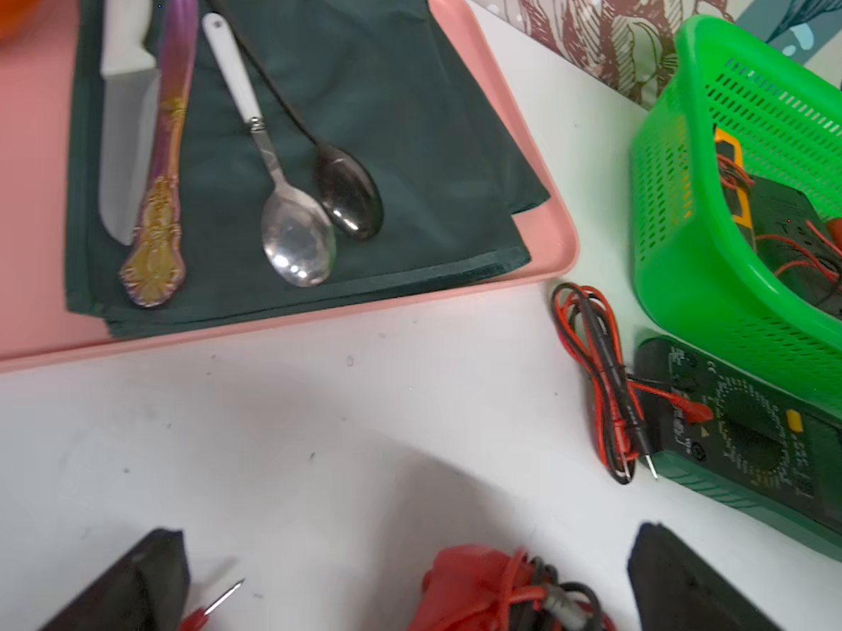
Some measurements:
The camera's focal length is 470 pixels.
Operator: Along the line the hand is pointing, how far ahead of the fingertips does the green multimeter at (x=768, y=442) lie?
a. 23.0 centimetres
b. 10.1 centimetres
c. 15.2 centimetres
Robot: c
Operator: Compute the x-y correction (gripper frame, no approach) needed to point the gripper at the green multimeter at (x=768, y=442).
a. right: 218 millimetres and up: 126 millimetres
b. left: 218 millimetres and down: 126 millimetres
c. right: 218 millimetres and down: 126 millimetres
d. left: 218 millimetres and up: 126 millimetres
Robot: c
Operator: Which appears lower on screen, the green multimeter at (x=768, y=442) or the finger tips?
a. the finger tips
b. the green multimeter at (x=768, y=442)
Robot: a
